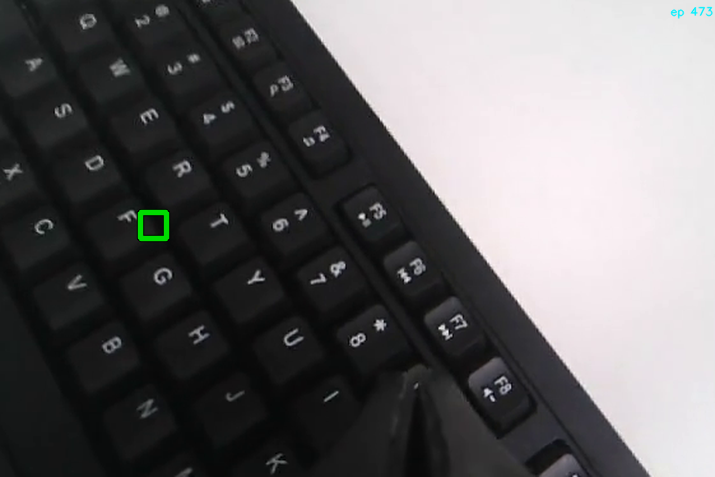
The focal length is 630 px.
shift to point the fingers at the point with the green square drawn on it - left: 68 millimeters / up: 28 millimeters
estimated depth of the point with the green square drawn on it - 167 millimeters
